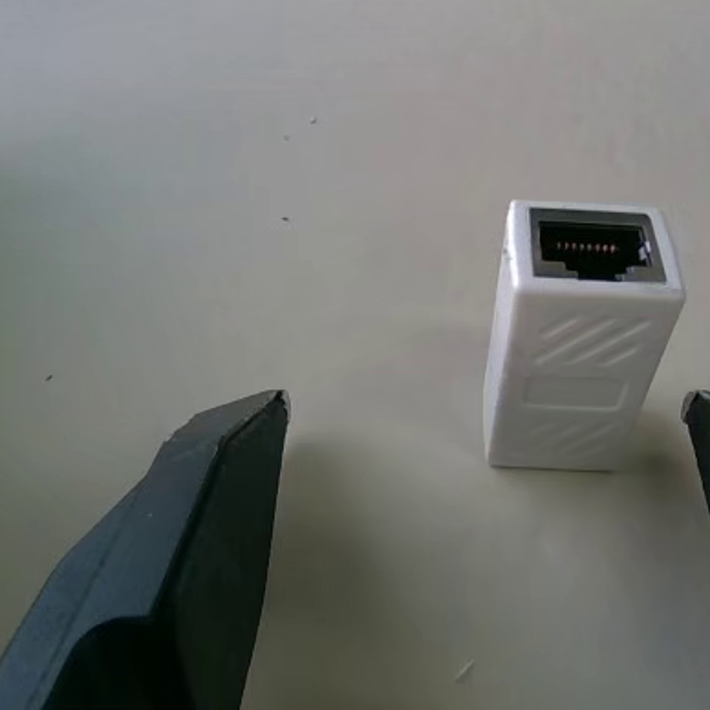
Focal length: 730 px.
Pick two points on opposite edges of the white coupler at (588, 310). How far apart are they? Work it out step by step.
Physical size ≈ 3.8 cm
Edges: (569, 468), (601, 205)
Apparent size = sqrt((601 - 569)^2 + (468 - 205)^2) = 265 px
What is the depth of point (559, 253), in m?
0.095
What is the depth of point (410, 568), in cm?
9.8
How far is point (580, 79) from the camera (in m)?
0.187
